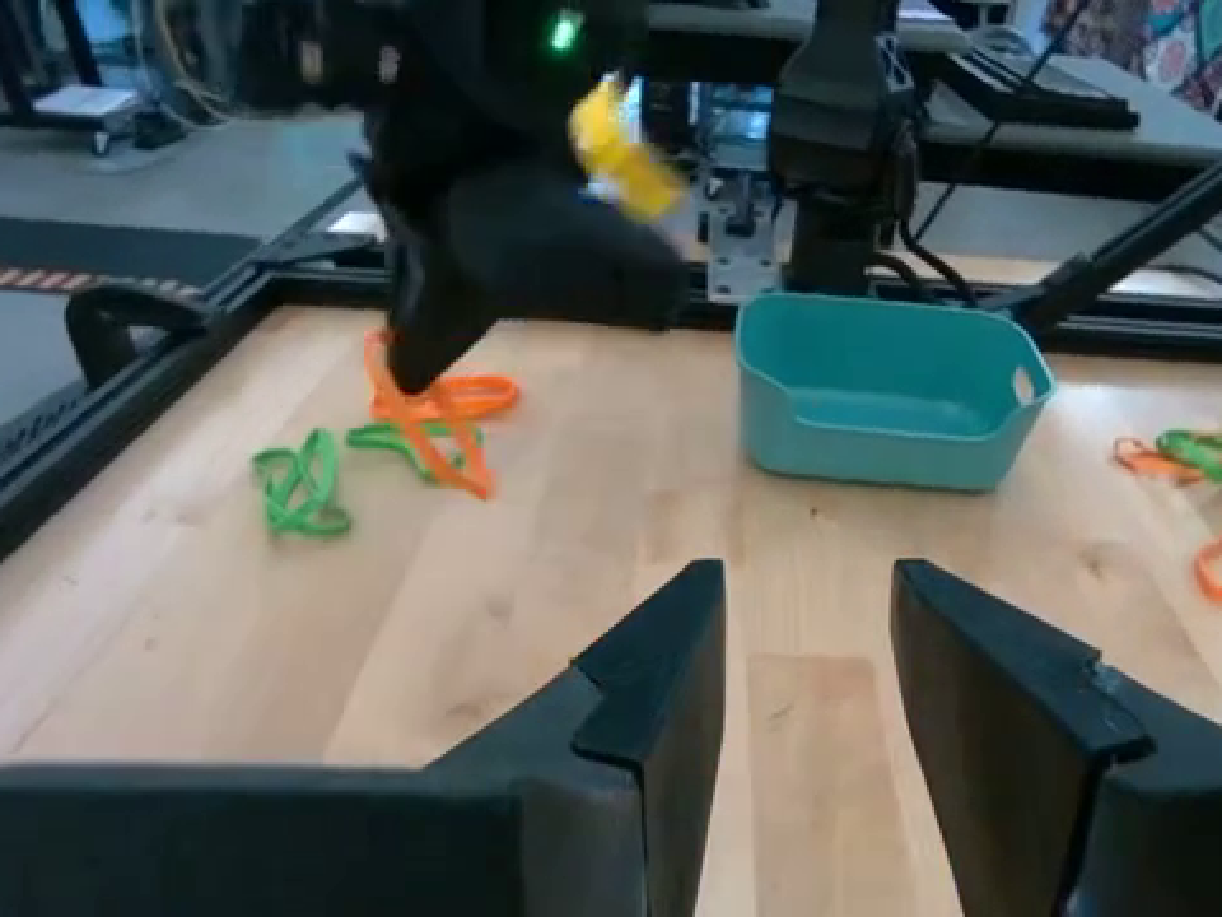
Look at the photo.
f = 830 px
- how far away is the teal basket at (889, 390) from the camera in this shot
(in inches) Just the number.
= 18.6
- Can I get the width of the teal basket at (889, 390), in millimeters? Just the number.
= 142
